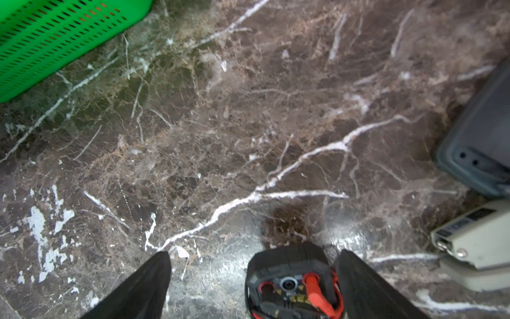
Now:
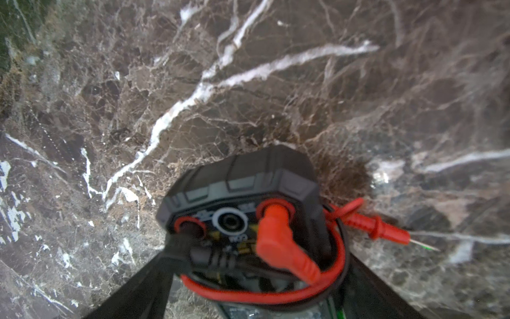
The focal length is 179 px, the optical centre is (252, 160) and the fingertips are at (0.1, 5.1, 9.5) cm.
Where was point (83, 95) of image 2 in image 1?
[168, 180]
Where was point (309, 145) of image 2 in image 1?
[313, 237]
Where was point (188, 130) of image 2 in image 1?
[240, 216]
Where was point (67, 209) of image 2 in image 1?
[117, 257]
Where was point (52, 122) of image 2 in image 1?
[134, 191]
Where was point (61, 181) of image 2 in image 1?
[121, 234]
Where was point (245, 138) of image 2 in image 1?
[276, 227]
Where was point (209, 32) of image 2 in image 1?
[264, 169]
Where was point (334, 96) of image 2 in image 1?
[327, 214]
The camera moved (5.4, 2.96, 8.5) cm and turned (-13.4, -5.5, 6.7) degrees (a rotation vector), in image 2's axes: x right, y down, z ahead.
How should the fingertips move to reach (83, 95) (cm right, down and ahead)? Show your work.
Same point in image 1: (168, 180)
Lens distortion: small
With the camera's turn undone = (168, 180) rotated by (13.4, 5.5, -6.7) degrees = (189, 146)
Shift in x = 189 - 83 = 106 px
Pixels from centre = 189 - 252 = -63 px
Depth = (focal length · move right - pixels from centre · move ahead) / shift = (179 · 5.4 - (-63) · 8.5) / 106 = (966.6 - (-535.5)) / 106 = 1502.1 / 106 = 14.2 cm
Right of the camera ≈ -13.5 cm
Down from the camera ≈ -4.8 cm
Offset = (right, down, depth) - fingertips = (-13.5, -4.8, 14.2) - (0.1, 5.1, 9.5) = (-13.6, -9.9, 4.7) cm
Between the fingers? no
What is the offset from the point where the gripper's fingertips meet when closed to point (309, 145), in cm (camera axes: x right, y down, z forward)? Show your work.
Same point in image 1: (313, 237)
Lens distortion: small, but non-square pixels can throw off triangulation
Depth ≈ 10.2 cm
Right of the camera = (x - centre x) · depth / focal length = (309 - 252) · 10.2 / 179 = 3.2 cm
Down from the camera = (y - centre y) · depth / focal length = (145 - 160) · 10.2 / 179 = -0.9 cm
Offset = (right, down, depth) - fingertips = (3.2, -0.9, 10.2) - (0.1, 5.1, 9.5) = (3.1, -6.0, 0.7) cm
Between the fingers? no
